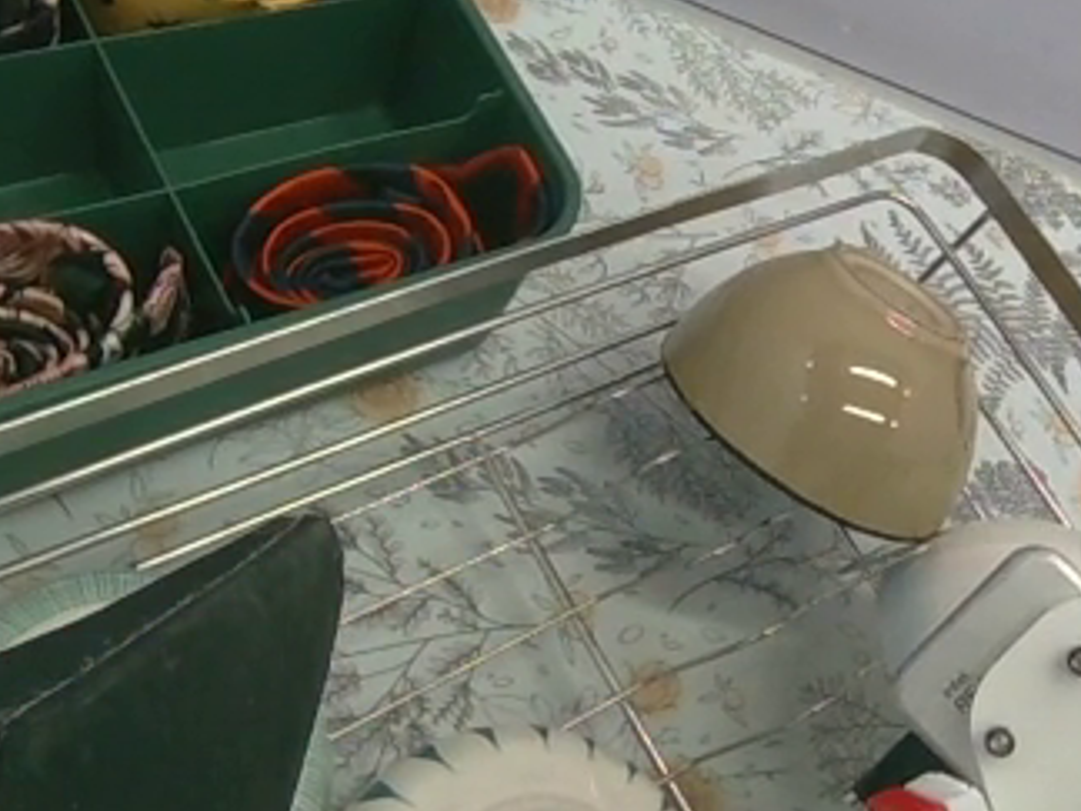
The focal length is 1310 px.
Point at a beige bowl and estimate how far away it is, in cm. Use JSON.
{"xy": [819, 358], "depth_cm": 39.9}
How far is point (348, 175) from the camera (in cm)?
43.1
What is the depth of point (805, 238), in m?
0.57
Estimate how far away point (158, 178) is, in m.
0.39
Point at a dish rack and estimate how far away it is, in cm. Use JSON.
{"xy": [568, 559], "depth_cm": 46.0}
